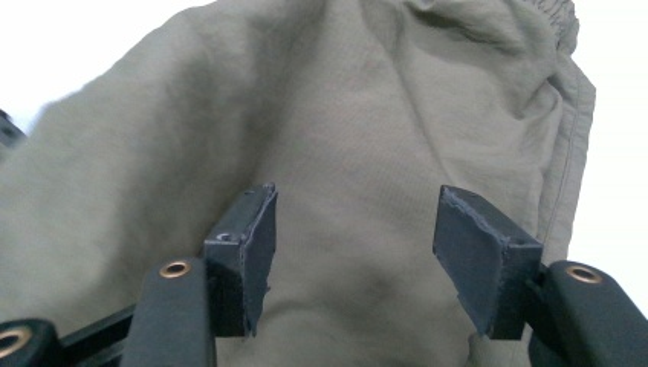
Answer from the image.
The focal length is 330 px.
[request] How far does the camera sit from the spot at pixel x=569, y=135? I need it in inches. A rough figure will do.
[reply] 7
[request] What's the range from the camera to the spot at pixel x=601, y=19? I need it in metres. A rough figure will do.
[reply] 0.25
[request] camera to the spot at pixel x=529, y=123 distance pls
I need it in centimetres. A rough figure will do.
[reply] 19
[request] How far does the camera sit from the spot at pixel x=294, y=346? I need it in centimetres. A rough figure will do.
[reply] 14
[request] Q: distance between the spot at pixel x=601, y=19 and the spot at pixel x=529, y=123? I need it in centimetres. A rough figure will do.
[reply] 14
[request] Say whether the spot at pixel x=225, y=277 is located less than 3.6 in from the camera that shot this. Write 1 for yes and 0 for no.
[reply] 1
